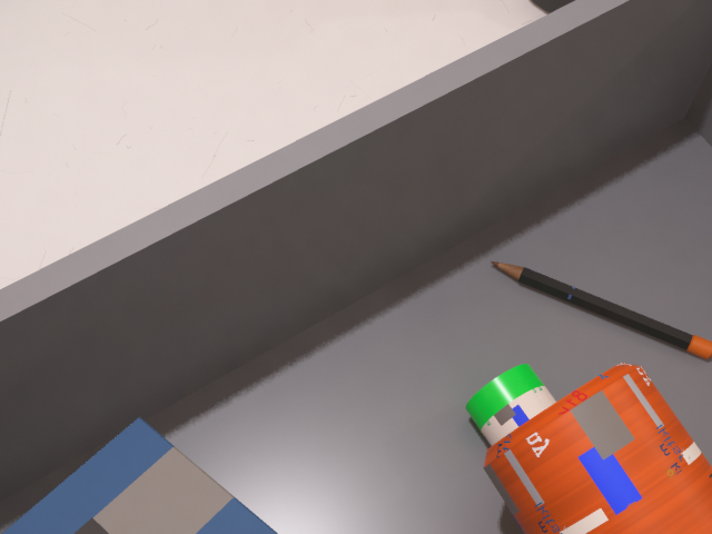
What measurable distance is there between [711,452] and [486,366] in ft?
0.432

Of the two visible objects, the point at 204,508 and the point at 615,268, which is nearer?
the point at 204,508

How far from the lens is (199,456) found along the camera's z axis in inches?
20.75

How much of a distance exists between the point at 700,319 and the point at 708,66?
15.4 centimetres

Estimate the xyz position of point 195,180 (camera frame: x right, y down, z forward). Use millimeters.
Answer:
(-102, -55, 610)

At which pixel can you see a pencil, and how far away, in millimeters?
(610,310), 552 millimeters

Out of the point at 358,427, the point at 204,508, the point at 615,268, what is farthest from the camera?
the point at 615,268

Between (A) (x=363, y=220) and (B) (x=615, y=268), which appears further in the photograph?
(B) (x=615, y=268)

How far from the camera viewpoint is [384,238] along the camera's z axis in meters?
0.518

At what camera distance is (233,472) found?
52.3cm

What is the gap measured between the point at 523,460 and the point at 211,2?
0.417 meters

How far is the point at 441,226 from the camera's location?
54.7 cm

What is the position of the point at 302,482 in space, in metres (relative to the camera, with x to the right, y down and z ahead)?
(-0.029, 0.117, 0.520)

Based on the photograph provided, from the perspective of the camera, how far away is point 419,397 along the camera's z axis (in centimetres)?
54.0

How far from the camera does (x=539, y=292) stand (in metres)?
0.568

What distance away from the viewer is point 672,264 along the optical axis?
57.5cm

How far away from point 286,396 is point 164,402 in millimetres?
67

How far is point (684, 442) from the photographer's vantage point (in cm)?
40.7
